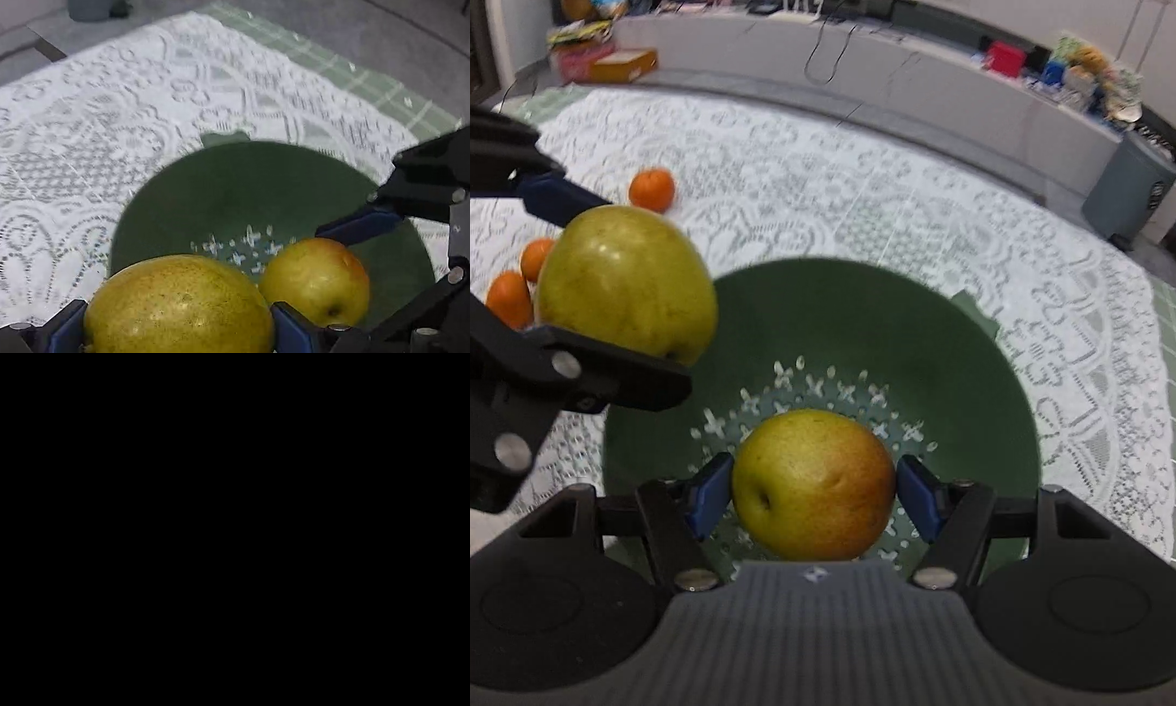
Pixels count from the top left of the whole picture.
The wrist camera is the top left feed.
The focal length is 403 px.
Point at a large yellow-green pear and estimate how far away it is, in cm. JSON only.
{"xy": [178, 335], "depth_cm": 11.3}
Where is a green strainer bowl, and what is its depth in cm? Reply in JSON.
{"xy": [235, 187], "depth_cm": 28.2}
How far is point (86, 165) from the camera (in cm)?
37.2
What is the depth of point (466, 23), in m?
1.882
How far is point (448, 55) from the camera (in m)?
1.502
